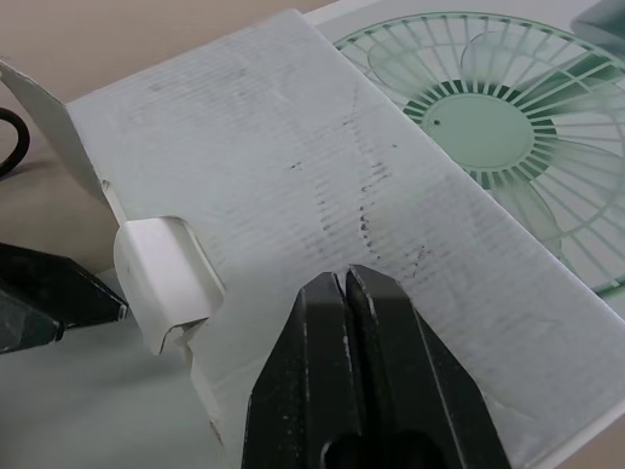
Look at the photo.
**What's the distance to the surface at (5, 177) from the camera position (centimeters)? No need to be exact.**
About 24 centimeters.

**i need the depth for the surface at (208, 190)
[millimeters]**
Maybe 124 millimeters.

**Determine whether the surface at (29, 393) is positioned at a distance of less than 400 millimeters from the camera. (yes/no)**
yes

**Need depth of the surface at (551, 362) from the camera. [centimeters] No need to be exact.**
Somewhere near 9 centimeters.

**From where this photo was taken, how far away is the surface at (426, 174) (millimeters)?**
It's roughly 123 millimeters from the lens.

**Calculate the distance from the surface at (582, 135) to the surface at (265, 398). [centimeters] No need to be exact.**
Somewhere around 11 centimeters.

